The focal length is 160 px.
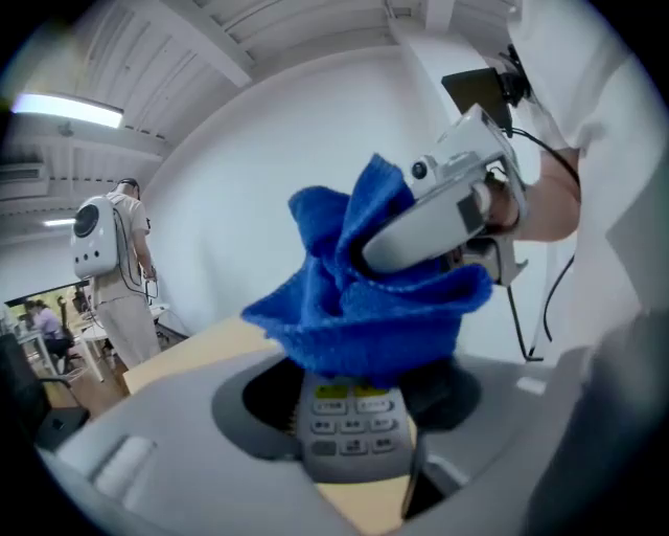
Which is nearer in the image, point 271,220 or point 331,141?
point 331,141

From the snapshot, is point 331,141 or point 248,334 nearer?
point 248,334

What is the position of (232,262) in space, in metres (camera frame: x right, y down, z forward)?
(-0.856, -0.027, 1.164)

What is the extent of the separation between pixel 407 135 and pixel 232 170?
129.5 cm

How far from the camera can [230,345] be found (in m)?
0.500

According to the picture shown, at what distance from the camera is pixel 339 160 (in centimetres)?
84.9

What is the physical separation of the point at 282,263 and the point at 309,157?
2.372ft

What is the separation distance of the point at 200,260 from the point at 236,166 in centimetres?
94.5

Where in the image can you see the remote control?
(350, 425)

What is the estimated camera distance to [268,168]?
95.9cm

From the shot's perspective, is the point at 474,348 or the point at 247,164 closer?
the point at 474,348

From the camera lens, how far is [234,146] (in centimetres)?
98.8

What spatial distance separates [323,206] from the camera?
0.098 metres

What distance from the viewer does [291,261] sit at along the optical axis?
40.84 inches

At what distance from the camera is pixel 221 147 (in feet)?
3.343

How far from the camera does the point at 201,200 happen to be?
1155 millimetres

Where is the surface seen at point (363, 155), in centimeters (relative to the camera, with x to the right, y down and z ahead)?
(15.8, -64.8, 81.1)

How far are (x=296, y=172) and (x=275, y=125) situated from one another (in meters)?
0.466
